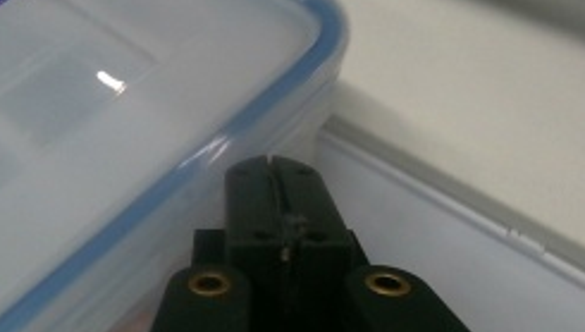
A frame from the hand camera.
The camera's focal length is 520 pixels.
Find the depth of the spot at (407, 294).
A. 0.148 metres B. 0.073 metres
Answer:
B
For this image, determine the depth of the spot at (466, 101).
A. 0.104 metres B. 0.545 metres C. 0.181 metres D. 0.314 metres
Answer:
C
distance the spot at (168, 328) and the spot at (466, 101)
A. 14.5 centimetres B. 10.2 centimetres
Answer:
A
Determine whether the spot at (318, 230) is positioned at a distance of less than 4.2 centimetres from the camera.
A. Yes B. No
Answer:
B
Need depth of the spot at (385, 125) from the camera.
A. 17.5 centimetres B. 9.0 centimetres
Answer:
A
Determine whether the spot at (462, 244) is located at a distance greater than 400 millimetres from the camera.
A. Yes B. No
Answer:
B
